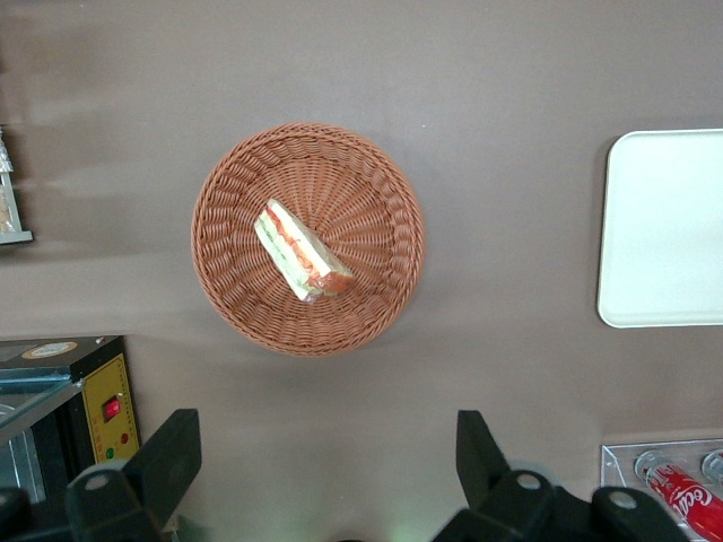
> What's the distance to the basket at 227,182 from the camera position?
55.2 cm
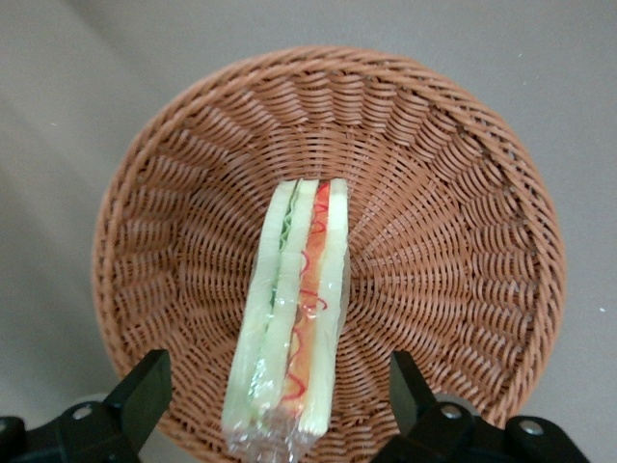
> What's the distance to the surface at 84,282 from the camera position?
29.7 cm
